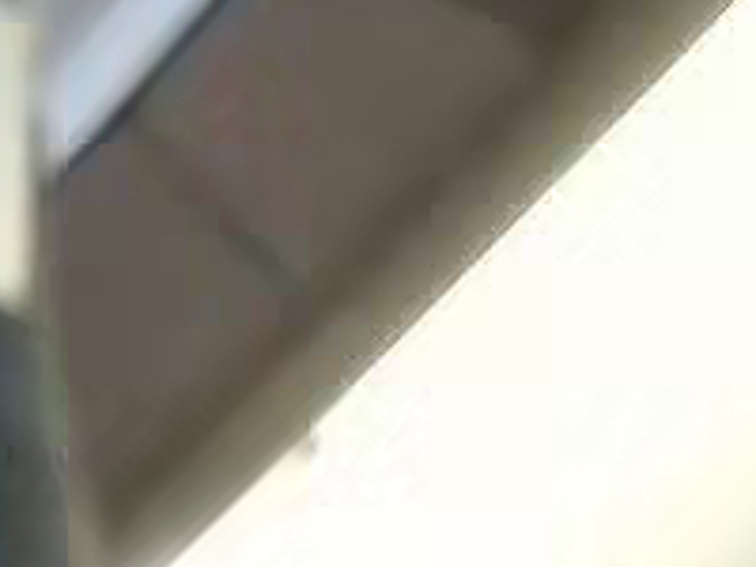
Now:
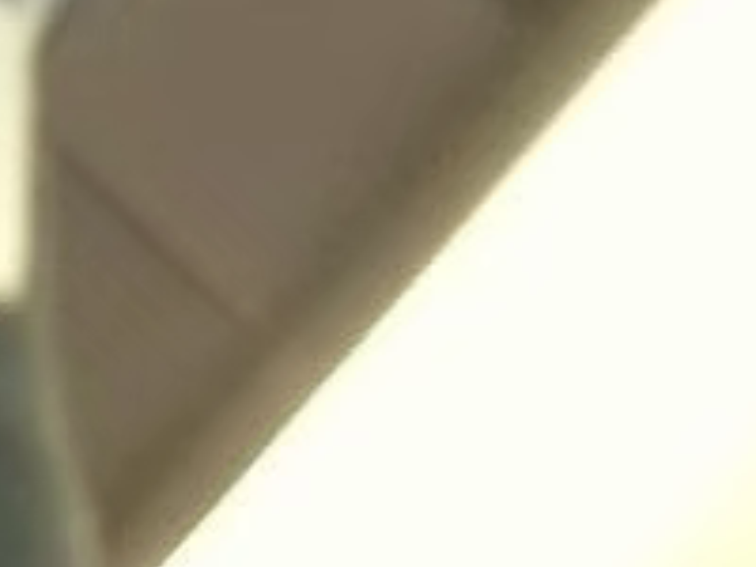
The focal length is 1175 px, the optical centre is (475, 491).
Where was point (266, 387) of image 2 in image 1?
[290, 388]
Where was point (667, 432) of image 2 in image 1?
[653, 451]
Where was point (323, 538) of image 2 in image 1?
[342, 553]
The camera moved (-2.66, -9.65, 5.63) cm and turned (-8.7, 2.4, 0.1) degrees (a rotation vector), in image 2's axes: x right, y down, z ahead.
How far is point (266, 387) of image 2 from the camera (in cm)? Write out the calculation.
In image 1: (290, 388)
Lens distortion: small
Corrected for the turn = (290, 388) rotated by (8.7, -2.4, -0.1) degrees = (233, 203)
Shift in y = 203 − 387 = -184 px
Pixels from centre = 203 − 491 = -288 px
Depth = (focal length × move down − pixels from centre × move ahead) ÷ shift = (1175 × (-9.65) − (-288) × 5.63) ÷ (-184) = (-11338.75 − (-1621.44)) ÷ (-184) = -9717.31 ÷ (-184) = 52.8 cm
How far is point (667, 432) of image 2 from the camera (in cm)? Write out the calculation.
In image 1: (653, 451)
Lens distortion: small
Corrected for the turn = (653, 451) rotated by (8.7, -2.4, -0.1) degrees = (605, 270)
Shift in y = 270 − 432 = -162 px
Pixels from centre = 270 − 491 = -221 px
Depth = (focal length × move down − pixels from centre × move ahead) ÷ shift = (1175 × (-9.65) − (-221) × 5.63) ÷ (-162) = (-11338.75 − (-1244.23)) ÷ (-162) = -10094.52 ÷ (-162) = 62.3 cm
